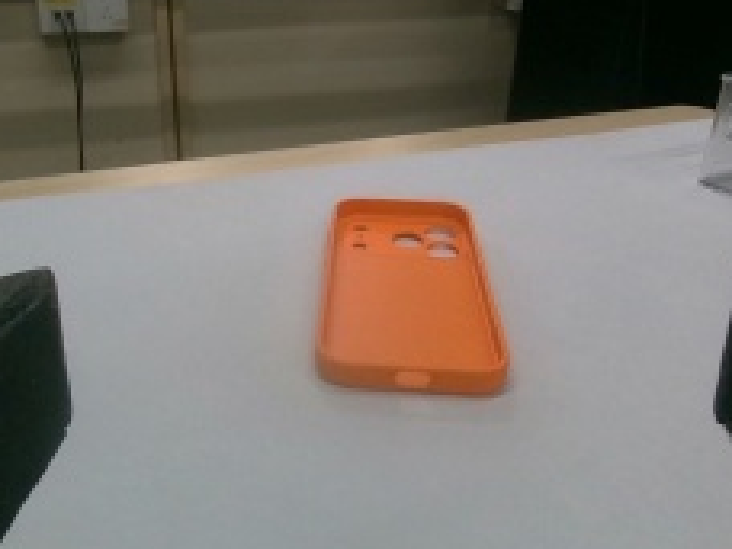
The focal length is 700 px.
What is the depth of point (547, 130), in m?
0.646
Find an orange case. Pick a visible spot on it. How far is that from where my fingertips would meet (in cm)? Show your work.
Where the fingertips would meet: at (381, 297), depth ~ 11.4 cm
Orange case: at (409, 332), depth ~ 29.8 cm
Ahead = object depth - fingertip depth = 29.8 - 11.4 = 18.4 cm
Right of the fingertips ~ 2.7 cm
Down from the fingertips ~ 2.7 cm
Total distance = sqrt(ahead**2 + right**2 + down**2) = sqrt(18.4**2 + 2.7**2 + 2.7**2) = 18.8 cm
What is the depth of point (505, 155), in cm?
51.9
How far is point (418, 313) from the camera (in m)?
0.312
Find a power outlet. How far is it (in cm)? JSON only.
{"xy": [97, 11], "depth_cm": 137.4}
